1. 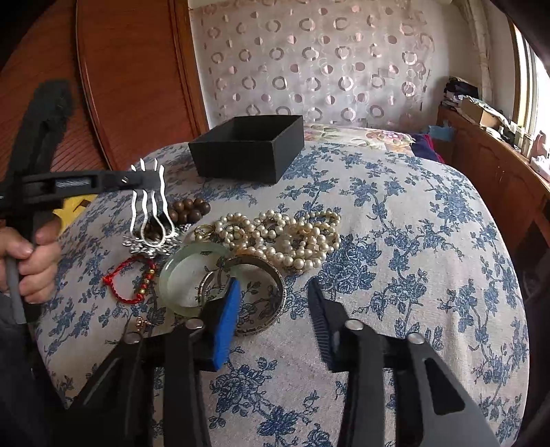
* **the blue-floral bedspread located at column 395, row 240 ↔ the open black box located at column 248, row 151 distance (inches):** 7.3
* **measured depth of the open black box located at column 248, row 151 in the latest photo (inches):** 9.3
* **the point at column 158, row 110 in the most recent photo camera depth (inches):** 37.5
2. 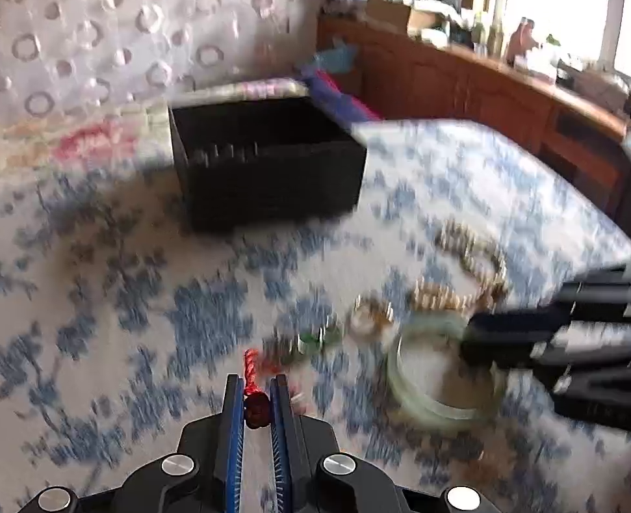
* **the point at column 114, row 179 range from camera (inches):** 12.9
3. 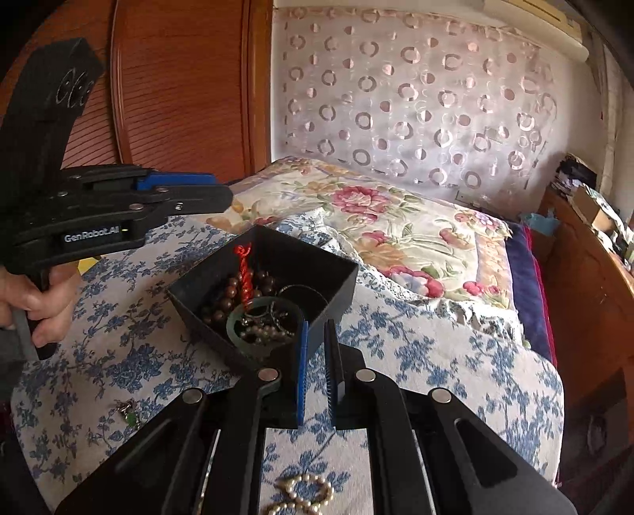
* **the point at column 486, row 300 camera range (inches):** 24.7
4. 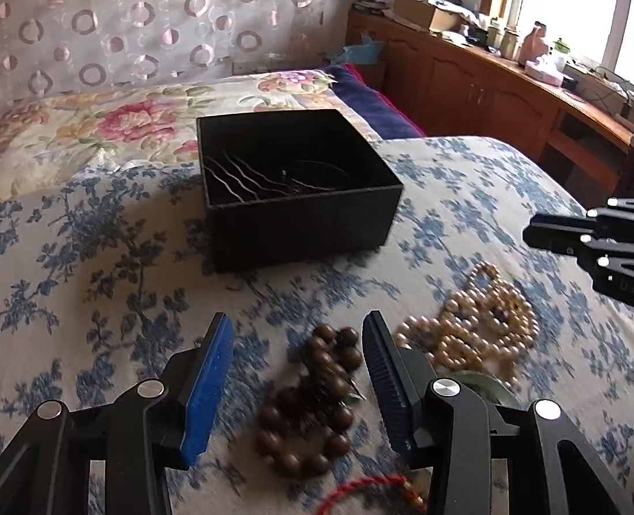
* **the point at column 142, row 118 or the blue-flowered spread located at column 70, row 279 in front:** blue-flowered spread located at column 70, row 279
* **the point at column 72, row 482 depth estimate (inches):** 2.0
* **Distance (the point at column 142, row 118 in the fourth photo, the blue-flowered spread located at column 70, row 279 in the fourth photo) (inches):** 38.4
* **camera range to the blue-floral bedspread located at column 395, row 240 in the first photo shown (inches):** 6.8
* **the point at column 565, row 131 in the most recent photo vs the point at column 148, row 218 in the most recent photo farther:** point at column 565, row 131 in the most recent photo
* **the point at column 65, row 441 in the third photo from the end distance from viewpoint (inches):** 5.8
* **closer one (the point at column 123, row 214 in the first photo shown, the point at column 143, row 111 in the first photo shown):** point at column 123, row 214 in the first photo shown
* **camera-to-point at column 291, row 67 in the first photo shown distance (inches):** 62.0
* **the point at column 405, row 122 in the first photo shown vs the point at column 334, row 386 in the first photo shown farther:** point at column 405, row 122 in the first photo shown
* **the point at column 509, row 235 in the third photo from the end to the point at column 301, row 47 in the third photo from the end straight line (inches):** 86.5
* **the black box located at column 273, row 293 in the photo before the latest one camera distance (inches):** 9.8
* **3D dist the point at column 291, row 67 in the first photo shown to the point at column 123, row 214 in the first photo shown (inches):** 81.3
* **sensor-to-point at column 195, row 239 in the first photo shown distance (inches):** 7.8
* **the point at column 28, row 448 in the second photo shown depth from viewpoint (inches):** 5.4
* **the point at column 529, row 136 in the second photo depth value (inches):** 49.4
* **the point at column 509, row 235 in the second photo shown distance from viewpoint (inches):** 12.6
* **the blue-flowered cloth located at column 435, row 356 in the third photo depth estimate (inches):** 8.1
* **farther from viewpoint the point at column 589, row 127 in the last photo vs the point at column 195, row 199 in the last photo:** point at column 589, row 127 in the last photo
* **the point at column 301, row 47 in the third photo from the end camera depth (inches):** 84.2
